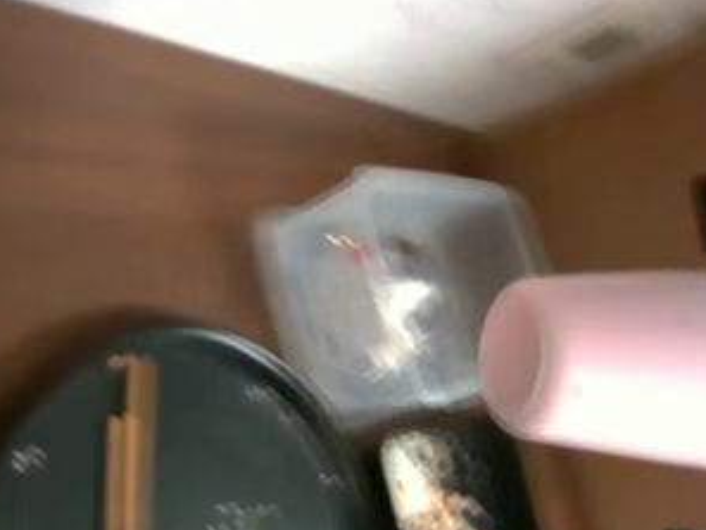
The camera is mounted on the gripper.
closer one? pixel <307, 521> / pixel <462, 115>
Answer:
Pixel <307, 521>.
which of pixel <476, 488> and pixel <162, 224> does the camera see from farther away
Answer:
Pixel <476, 488>.
What distance separates pixel <322, 143> from the camera?
Answer:
76.7 centimeters.
What distance is pixel <48, 203> from the camera at?
Answer:
46.6 centimeters.
What's the distance to pixel <177, 120> from the camera position?
Answer:
59.4 centimeters.
Tell me the distance between pixel <476, 488> and pixel <322, 143>.
Answer:
37.7 centimeters.
